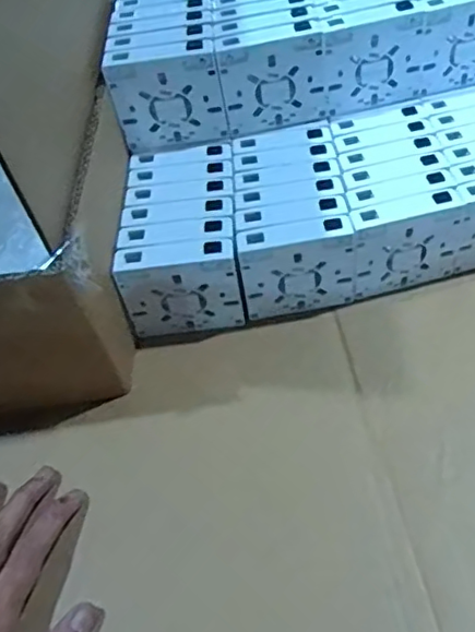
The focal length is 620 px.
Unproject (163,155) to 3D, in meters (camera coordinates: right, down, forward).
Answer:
(-0.063, -0.136, 0.512)

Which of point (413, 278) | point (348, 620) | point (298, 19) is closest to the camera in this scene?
point (348, 620)

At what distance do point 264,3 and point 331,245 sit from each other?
21.3 cm

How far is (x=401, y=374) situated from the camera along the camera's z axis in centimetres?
46.9

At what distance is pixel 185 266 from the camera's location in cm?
44.8

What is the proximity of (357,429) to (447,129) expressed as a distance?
253mm

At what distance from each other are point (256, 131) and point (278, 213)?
0.316ft

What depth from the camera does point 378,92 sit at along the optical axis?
0.50 m

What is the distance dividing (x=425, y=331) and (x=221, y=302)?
0.16 m

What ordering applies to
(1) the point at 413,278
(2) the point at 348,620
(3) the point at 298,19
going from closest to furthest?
(2) the point at 348,620 → (3) the point at 298,19 → (1) the point at 413,278

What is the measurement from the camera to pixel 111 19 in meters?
0.49

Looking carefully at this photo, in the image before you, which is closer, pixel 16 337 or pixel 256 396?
pixel 16 337

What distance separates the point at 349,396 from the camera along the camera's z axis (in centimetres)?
46.6

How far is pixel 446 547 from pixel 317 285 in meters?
0.19

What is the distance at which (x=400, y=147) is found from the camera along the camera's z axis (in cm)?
48.5

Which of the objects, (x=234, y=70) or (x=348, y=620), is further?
(x=234, y=70)

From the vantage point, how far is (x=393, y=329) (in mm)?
492

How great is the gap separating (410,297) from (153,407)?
21.8cm

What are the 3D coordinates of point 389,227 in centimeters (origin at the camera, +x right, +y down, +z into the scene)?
(11.3, -6.6, 45.1)

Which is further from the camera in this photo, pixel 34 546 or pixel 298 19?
pixel 298 19

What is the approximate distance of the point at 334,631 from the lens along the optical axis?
1.288 ft

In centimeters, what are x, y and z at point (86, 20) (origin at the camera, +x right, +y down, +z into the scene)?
(-14.1, -27.3, 54.1)

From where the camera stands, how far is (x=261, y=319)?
1.673 feet
